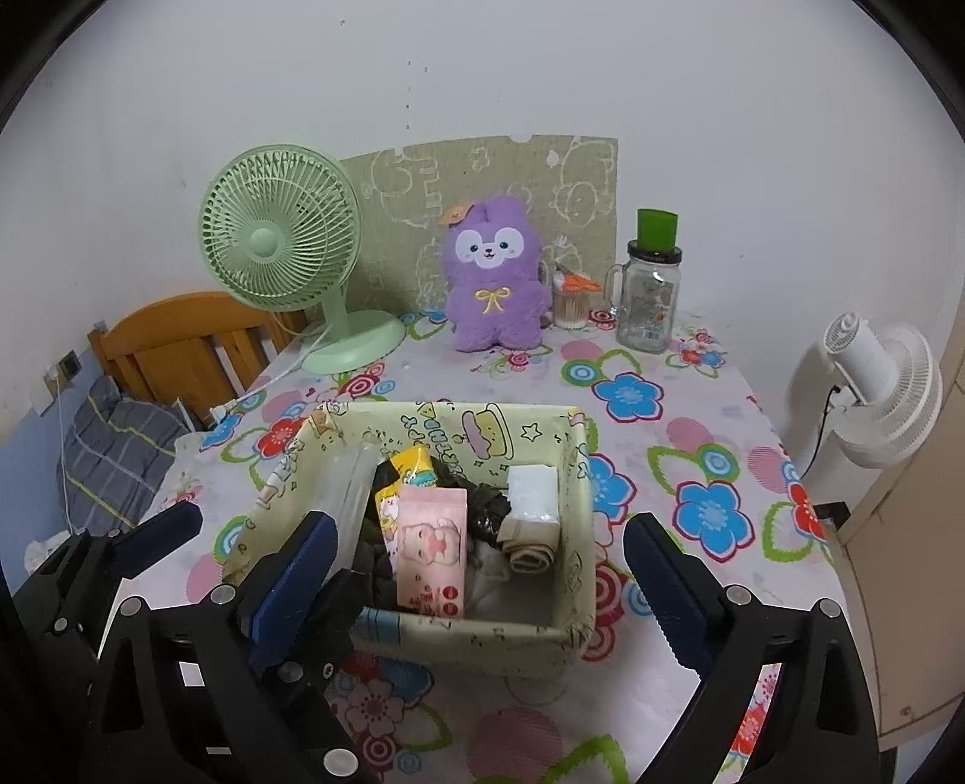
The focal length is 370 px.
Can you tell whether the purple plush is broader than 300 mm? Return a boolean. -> false
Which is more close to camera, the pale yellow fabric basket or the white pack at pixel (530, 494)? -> the pale yellow fabric basket
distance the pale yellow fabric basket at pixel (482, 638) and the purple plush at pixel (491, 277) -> 410 mm
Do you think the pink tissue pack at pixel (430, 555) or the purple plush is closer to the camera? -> the pink tissue pack
